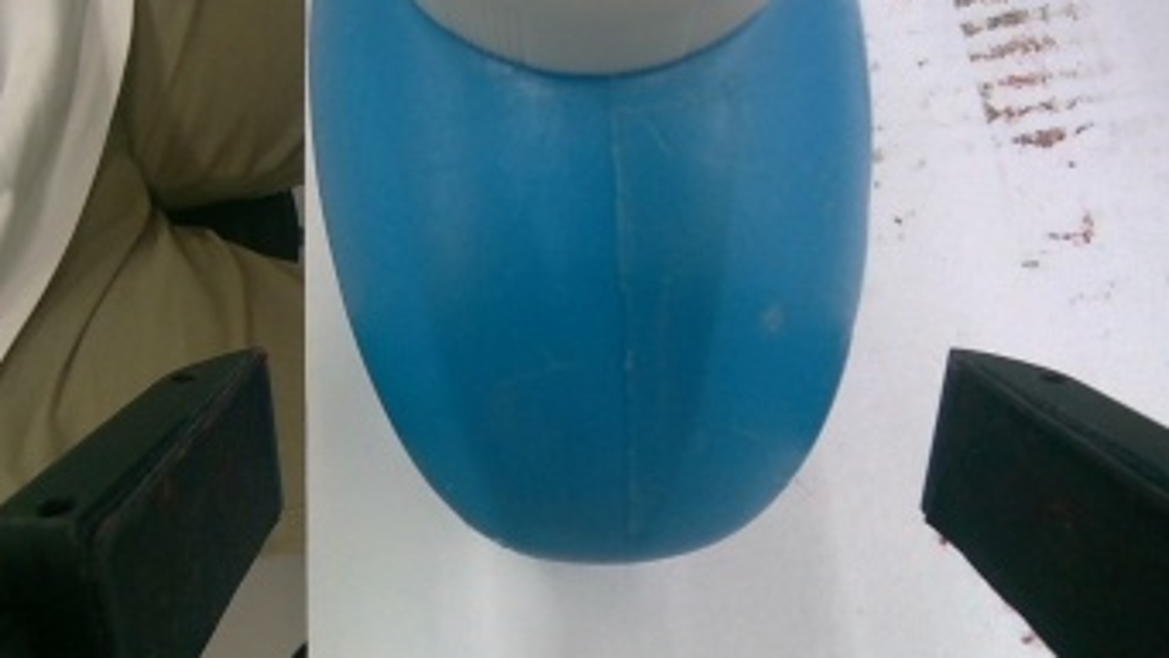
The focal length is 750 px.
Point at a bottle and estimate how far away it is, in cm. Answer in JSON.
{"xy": [584, 272], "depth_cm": 5.8}
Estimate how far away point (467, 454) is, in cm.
6.8
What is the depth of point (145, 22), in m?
0.368
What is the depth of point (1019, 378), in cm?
8.5
